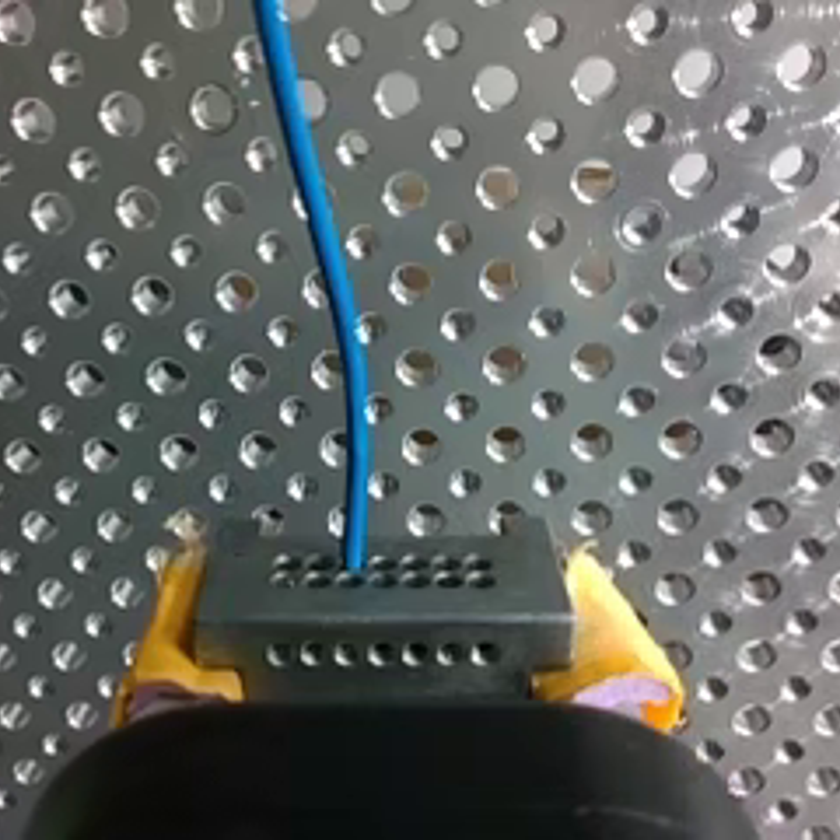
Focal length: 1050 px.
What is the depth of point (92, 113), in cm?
22.8
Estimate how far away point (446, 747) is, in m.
0.082
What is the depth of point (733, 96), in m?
0.214
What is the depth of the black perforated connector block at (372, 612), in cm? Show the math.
Physical size ≈ 4.1 cm
Opposite edges: (197, 612), (568, 612)
Size in pixels = 568 − 197 = 371 px
Distance = focal length × physical size / size in pixels = 1050 × 4.1 / 371 = 11.6 cm
